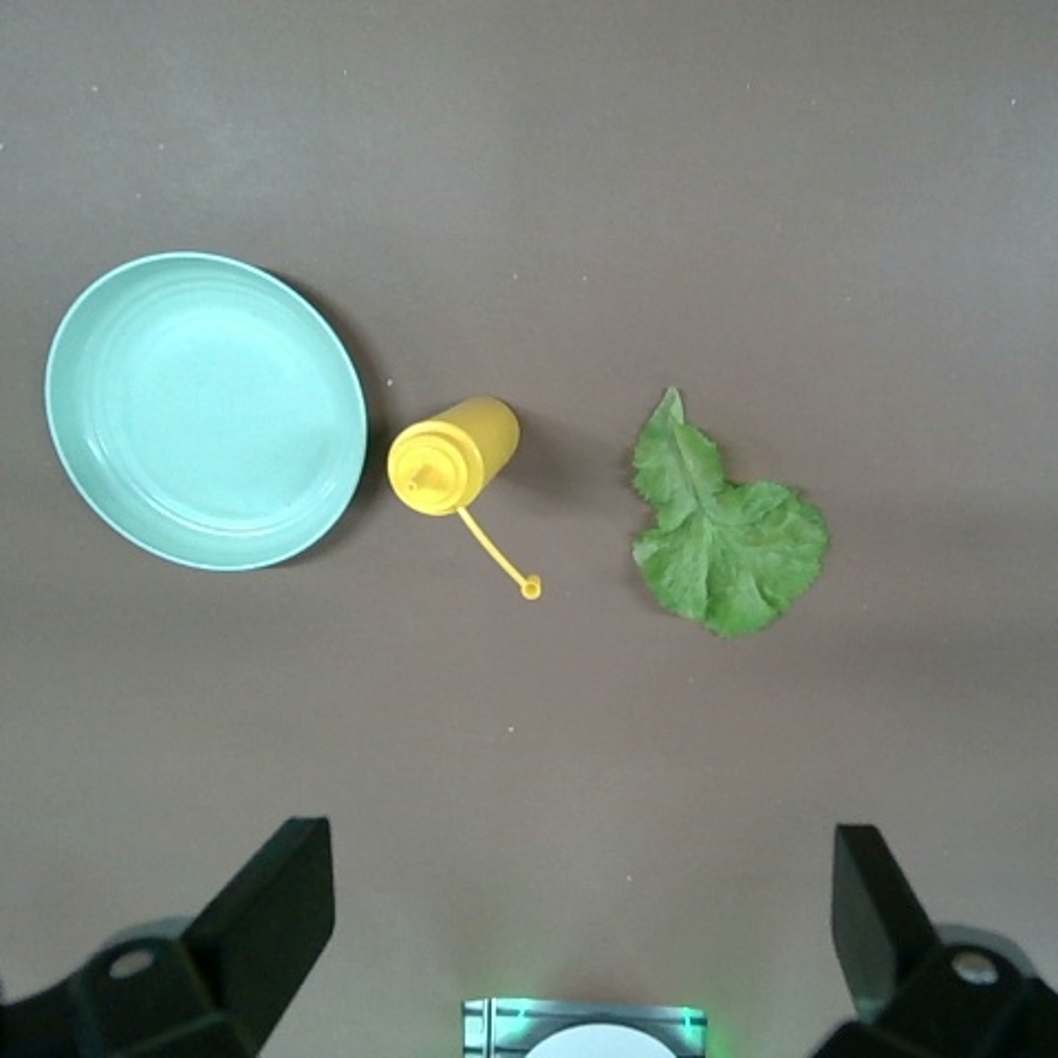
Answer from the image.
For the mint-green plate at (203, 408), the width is 0.201 metres.
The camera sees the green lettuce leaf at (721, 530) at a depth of 0.562 metres.
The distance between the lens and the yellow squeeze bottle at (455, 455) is 0.409 metres.
